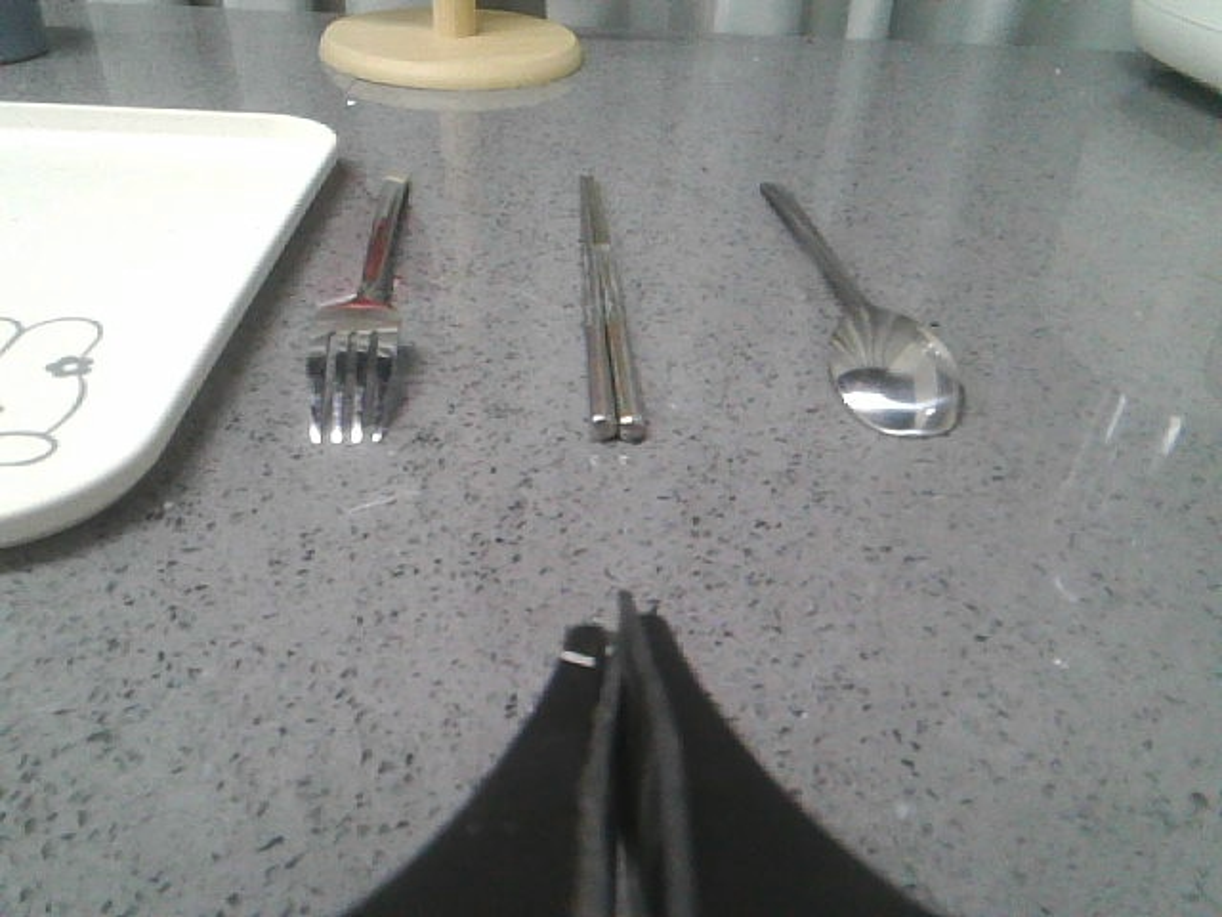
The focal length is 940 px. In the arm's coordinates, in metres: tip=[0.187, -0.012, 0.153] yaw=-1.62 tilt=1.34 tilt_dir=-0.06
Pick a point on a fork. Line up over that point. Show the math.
Fork: at (354, 339)
Going straight down, the gripper lands at: (630, 905)
Gap right in the picture: about -0.070 m
Gap up in the picture: about 0.145 m
Picture right, in the arm's axes = (cos(yaw), sin(yaw)) = (cos(-1.62), sin(-1.62)) = (-0.049, -0.999)
Picture up, in the arm's axes = (-sin(yaw), cos(yaw)) = (0.999, -0.049)
Move = gap right * picture right + gap up * picture up = -0.070 * (-0.049, -0.999) + 0.145 * (0.999, -0.049) = (0.148, 0.063) m
Target = tip + move = (0.187, -0.012) + (0.148, 0.063) = (0.335, 0.051) m
Length of the move = sqrt(0.148^2 + 0.063^2) = 0.161 m
Lined up already (within 0.02 m)? 0.161 >= 0.02, so no
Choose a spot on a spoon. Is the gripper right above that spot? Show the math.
Spoon: at (892, 371)
Going straight down, the gripper lands at: (630, 905)
Gap right in the picture: about 0.079 m
Gap up in the picture: about 0.158 m
Picture right, in the arm's axes = (cos(yaw), sin(yaw)) = (cos(-1.62), sin(-1.62)) = (-0.049, -0.999)
Picture up, in the arm's axes = (-sin(yaw), cos(yaw)) = (0.999, -0.049)
Move = gap right * picture right + gap up * picture up = 0.079 * (-0.049, -0.999) + 0.158 * (0.999, -0.049) = (0.154, -0.087) m
Target = tip + move = (0.187, -0.012) + (0.154, -0.087) = (0.341, -0.099) m
Length of the move = sqrt(0.154^2 + (-0.087)^2) = 0.177 m
Lined up (within 0.02 m)? 0.177 >= 0.02, so no
